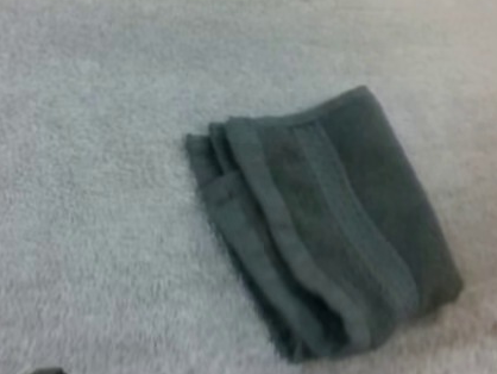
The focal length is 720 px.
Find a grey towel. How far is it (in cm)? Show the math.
Location: (313, 193)
Endpoints: (273, 118), (386, 338)
Size in the image = √((386 - 273)² + (338 - 118)²) = 247 px
Actual size ≈ 15.1 cm
Distance = focal length × actual size / size in the image = 720 × 15.1 / 247 = 44.0 cm
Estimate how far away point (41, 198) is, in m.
0.351
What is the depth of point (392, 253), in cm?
46.5
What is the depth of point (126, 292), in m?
0.355
